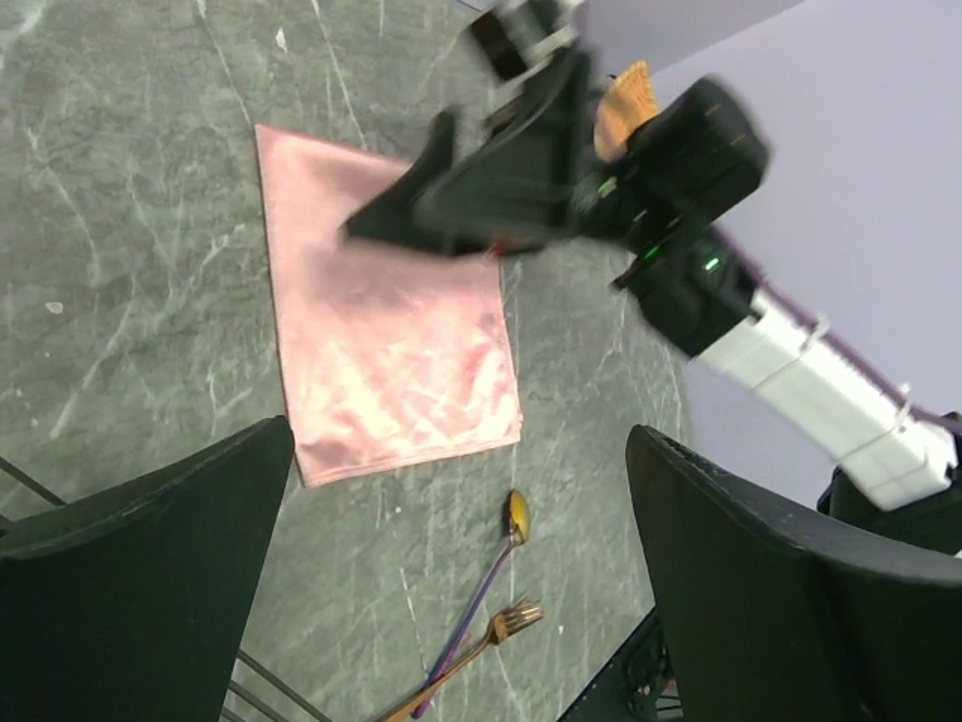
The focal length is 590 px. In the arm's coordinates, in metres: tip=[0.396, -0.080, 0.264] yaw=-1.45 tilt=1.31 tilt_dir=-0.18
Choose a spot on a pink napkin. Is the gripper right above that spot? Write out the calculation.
Pink napkin: pixel (399, 372)
Where the gripper would land: (123, 484)
Error right in the image ≈ 0.181 m
Error up in the image ≈ 0.102 m
Image right, in the arm's axes = (cos(yaw), sin(yaw)) = (cos(-1.45), sin(-1.45)) = (0.121, -0.993)
Image up, in the arm's axes = (-sin(yaw), cos(yaw)) = (0.993, 0.121)
Move = error right × image right + error up × image up = 0.181 × (0.121, -0.993) + 0.102 × (0.993, 0.121) = (0.123, -0.167) m
New position = tip + move = (0.396, -0.080) + (0.123, -0.167) = (0.519, -0.247) m
Length of the move = √(0.123² + (-0.167)²) = 0.207 m
Lined up (within 0.02 m)? 0.207 ≥ 0.02, so no
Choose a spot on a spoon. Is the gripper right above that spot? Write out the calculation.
Spoon: pixel (516, 512)
Where the gripper would land: (123, 484)
Error right in the image ≈ 0.326 m
Error up in the image ≈ 0.002 m
Image right, in the arm's axes = (cos(yaw), sin(yaw)) = (cos(-1.45), sin(-1.45)) = (0.121, -0.993)
Image up, in the arm's axes = (-sin(yaw), cos(yaw)) = (0.993, 0.121)
Move = error right × image right + error up × image up = 0.326 × (0.121, -0.993) + 0.002 × (0.993, 0.121) = (0.041, -0.323) m
New position = tip + move = (0.396, -0.080) + (0.041, -0.323) = (0.437, -0.403) m
Length of the move = √(0.041² + (-0.323)²) = 0.326 m
Lined up (within 0.02 m)? 0.326 ≥ 0.02, so no
